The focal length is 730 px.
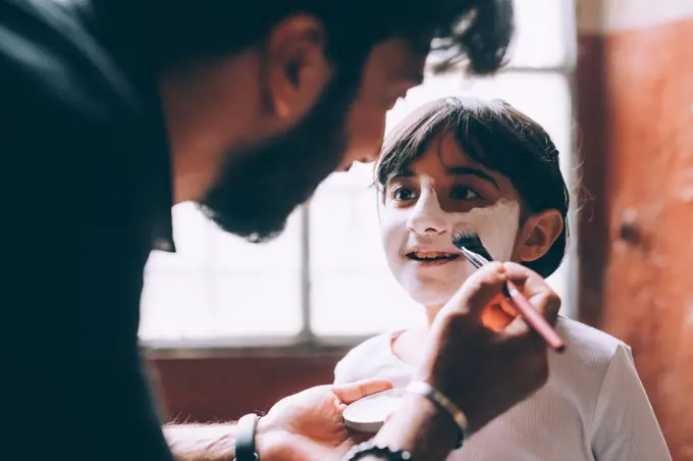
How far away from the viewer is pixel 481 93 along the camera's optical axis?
1222mm

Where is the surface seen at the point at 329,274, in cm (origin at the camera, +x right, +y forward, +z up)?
(-4, 163, -10)

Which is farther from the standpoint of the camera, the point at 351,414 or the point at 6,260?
the point at 351,414

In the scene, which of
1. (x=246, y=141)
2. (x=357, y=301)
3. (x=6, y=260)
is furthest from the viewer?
(x=357, y=301)

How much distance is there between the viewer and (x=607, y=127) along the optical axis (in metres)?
1.55

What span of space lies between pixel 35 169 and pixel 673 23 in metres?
1.38

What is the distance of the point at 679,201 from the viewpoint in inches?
56.6

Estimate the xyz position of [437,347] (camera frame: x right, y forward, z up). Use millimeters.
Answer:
(68, 545, -87)

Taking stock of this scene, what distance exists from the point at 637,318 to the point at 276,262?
77 cm

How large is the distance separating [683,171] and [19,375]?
4.41 feet

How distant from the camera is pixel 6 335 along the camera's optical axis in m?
0.37

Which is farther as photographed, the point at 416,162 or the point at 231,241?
the point at 231,241

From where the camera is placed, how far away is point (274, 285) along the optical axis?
1632 mm

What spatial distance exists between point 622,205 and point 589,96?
0.24 metres

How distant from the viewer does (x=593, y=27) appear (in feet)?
5.10

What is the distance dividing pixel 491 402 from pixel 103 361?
0.29 meters

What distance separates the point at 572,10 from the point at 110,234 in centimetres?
137

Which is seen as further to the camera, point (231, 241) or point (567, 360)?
point (231, 241)

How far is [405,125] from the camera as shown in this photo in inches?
33.3

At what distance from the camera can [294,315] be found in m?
1.62

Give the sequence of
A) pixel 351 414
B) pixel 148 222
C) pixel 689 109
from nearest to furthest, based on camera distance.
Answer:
1. pixel 148 222
2. pixel 351 414
3. pixel 689 109

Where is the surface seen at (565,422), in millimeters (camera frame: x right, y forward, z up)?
(212, 711, -186)

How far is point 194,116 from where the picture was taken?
506 mm
